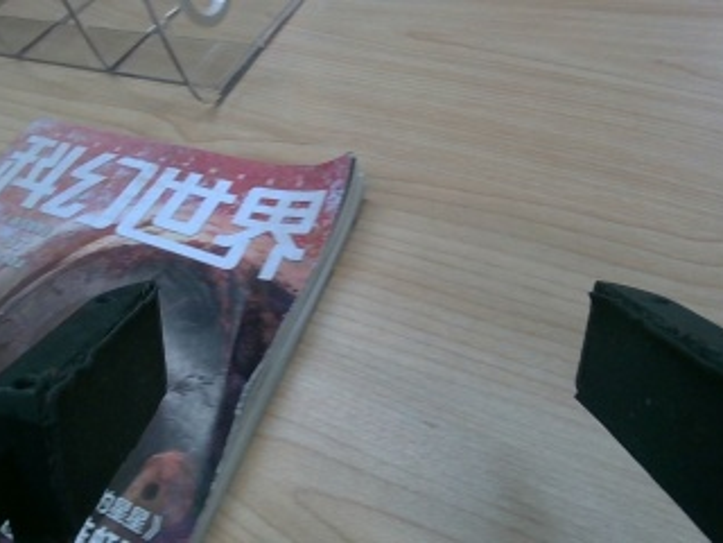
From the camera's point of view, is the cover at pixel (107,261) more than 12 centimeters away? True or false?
true

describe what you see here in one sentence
a chinese magazine with a reddish cover lies on a light wood table between two dark gripper fingers, with part of a clear or wire-like container at the top left.

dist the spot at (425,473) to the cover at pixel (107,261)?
about 14.0 centimeters

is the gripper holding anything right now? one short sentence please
no, the gripper is open and doesn't seem to be holding anything.

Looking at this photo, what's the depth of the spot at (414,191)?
about 20.5 centimeters

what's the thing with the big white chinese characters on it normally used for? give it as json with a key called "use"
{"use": "reading"}

